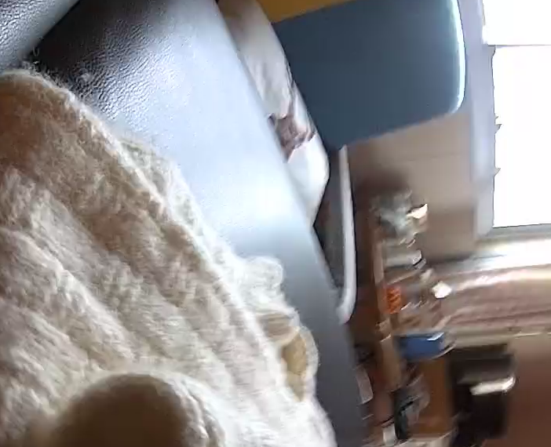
pixel <531, 266> camera distance (m) = 1.74
nearest pick (pixel <122, 28>, pixel <545, 353>) = pixel <122, 28>
camera range to pixel <549, 183> (m) = 1.69
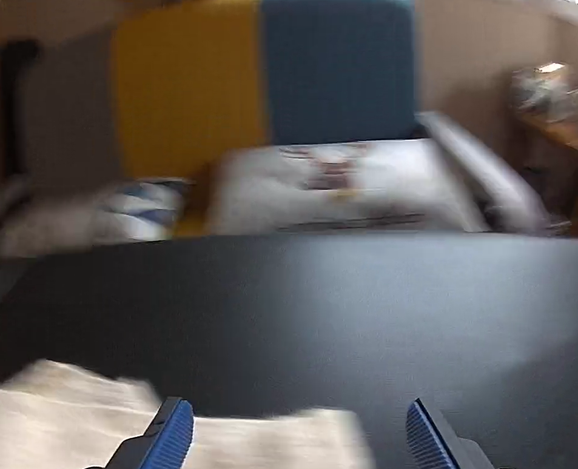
pixel <267, 464> camera distance (m) = 0.18
nearest pick (pixel <389, 110>, pixel <488, 182>) = pixel <488, 182>
camera range to pixel <370, 212> (m) = 0.66
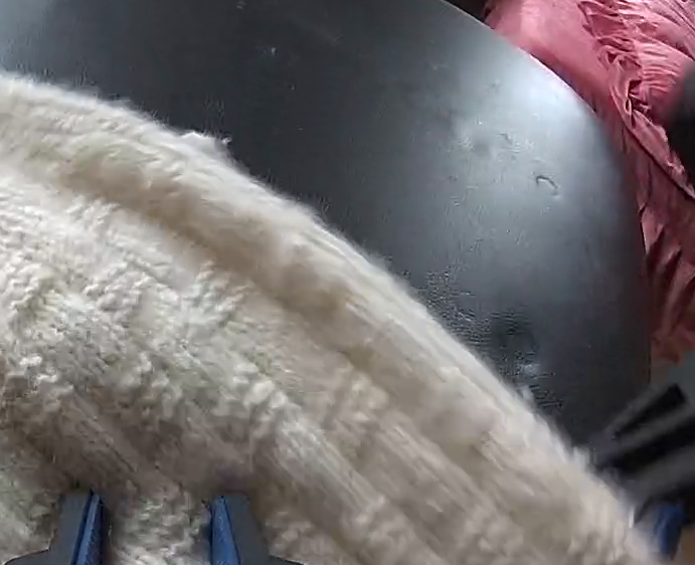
pixel <408, 389> camera distance (m) = 0.14
nearest pick (pixel <189, 428>, pixel <316, 16>) = pixel <189, 428>
camera range to pixel <610, 313> (m) = 0.32
